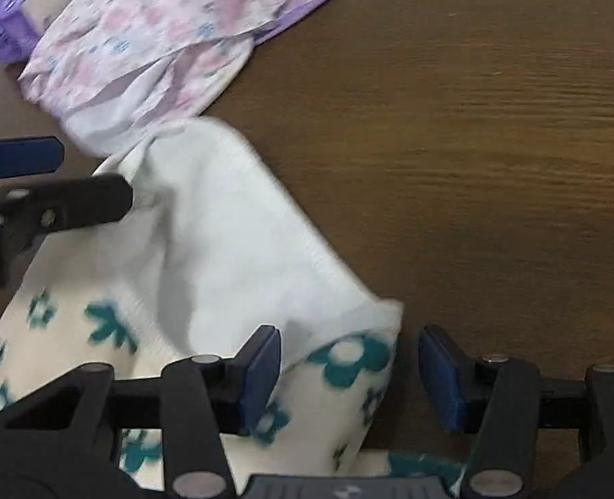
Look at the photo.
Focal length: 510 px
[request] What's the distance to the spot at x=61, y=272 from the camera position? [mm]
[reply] About 186 mm from the camera.
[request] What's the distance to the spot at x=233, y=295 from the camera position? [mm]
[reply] About 177 mm from the camera.
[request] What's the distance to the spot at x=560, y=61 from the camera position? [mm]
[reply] About 238 mm from the camera.
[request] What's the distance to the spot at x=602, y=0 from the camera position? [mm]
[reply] About 255 mm from the camera.
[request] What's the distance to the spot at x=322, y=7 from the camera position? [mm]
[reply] About 334 mm from the camera.
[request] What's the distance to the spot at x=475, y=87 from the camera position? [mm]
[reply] About 246 mm from the camera.
